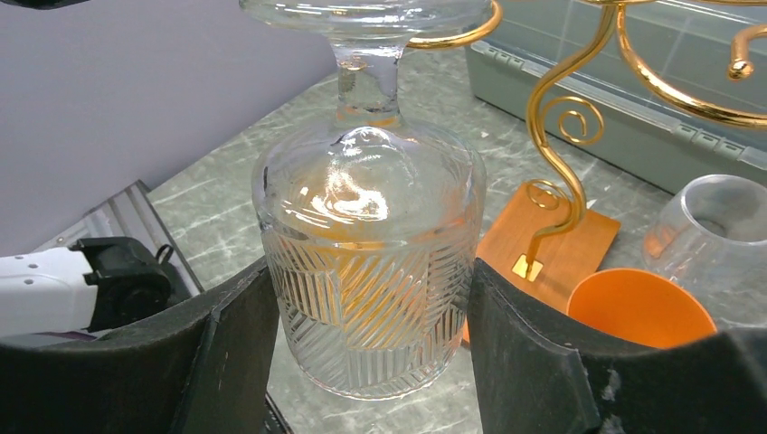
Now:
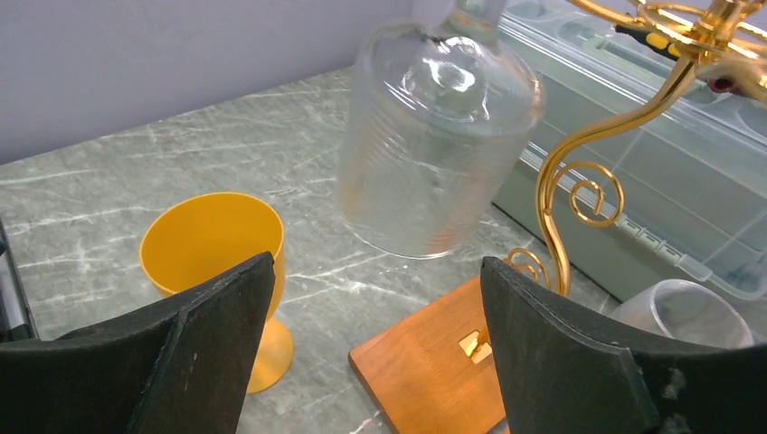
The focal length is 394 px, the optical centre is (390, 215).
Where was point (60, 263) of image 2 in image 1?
[211, 253]
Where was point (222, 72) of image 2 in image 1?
[287, 72]
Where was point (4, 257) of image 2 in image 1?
[175, 255]
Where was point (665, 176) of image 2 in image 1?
[714, 73]
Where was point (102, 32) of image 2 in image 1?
[193, 67]
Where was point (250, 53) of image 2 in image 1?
[306, 48]
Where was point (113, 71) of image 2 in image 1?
[207, 96]
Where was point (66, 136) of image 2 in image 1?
[188, 156]
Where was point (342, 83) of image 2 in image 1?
hidden
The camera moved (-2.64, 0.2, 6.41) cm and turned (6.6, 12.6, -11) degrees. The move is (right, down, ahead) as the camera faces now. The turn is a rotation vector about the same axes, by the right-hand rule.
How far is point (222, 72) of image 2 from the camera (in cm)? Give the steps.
In image 1: (287, 72)
Lens distortion: small
With the camera's turn undone = (287, 72) rotated by (-6.6, -12.6, 11) degrees = (221, 87)
Parallax in y = 87 - 72 = 15 px
Pixels from centre = 87 - 215 = -128 px
Depth = (focal length × move down - pixels from centre × move ahead) / parallax = (394 × 0.2 - (-128) × 6.41) / 15 = (78.8 - (-820.48)) / 15 = 899.28 / 15 = 60.0 cm
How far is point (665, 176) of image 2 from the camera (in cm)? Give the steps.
In image 1: (714, 73)
Lens distortion: small
With the camera's turn undone = (714, 73) rotated by (-6.6, -12.6, 11) degrees = (597, 184)
Parallax in x = 597 - 665 = -68 px
Pixels from centre = 597 - 390 = 207 px
Depth = (focal length × move right - pixels from centre × move ahead) / parallax = (394 × (-2.64) - 207 × 6.41) / (-68) = (-1040.16 - 1326.87) / (-68) = -2367.03 / (-68) = 34.8 cm
